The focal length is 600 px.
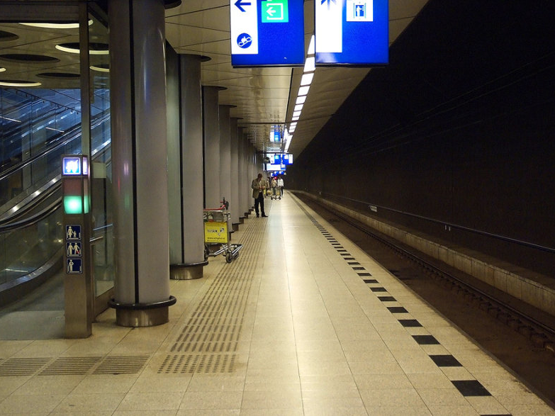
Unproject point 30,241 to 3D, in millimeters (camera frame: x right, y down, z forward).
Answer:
(-3615, 487, 8744)

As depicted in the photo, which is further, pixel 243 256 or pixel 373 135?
pixel 373 135

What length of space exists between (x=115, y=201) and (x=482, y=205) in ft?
22.0

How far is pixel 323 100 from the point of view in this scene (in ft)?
59.2

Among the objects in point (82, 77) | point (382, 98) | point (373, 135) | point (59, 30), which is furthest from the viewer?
point (373, 135)

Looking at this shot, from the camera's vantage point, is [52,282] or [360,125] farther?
[360,125]

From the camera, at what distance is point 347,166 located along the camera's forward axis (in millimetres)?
30178

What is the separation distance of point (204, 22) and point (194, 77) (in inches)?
79.8

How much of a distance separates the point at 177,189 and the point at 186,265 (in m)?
1.17

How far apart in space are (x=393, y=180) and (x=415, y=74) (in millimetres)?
5751

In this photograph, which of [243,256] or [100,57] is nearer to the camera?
[100,57]

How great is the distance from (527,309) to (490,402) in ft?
12.1

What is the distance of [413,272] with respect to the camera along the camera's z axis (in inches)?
415

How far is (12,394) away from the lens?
418 cm

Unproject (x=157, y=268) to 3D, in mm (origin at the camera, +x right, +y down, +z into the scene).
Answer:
(-1246, 627, 6228)

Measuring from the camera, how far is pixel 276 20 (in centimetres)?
651

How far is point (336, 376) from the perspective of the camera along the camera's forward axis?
4.46 m

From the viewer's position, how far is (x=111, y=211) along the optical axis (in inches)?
265

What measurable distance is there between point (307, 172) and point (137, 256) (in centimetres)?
5713

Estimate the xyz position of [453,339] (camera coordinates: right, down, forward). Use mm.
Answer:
(1621, 1211, 5503)

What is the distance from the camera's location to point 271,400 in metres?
3.96

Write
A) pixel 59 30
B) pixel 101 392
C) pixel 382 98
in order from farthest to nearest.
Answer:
pixel 382 98 → pixel 59 30 → pixel 101 392

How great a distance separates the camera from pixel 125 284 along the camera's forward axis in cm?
616
